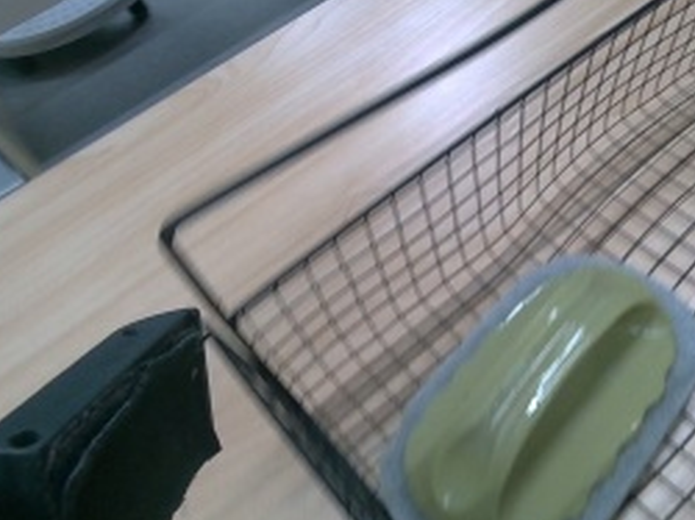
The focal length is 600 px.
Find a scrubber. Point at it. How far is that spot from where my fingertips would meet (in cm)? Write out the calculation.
Where the fingertips would meet: pixel (469, 332), depth ≈ 11.2 cm
Scrubber: pixel (543, 412), depth ≈ 19.2 cm
Forward = object depth − fingertip depth = 19.2 − 11.2 = 8.0 cm
Right of the fingertips ≈ 3.1 cm
Down from the fingertips ≈ 3.0 cm
Straight-line distance = √(forward² + right² + down²) = √(8.0² + 3.1² + 3.0²) = 9.1 cm
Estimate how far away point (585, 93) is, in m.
0.333
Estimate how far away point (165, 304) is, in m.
0.308
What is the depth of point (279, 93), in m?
0.388
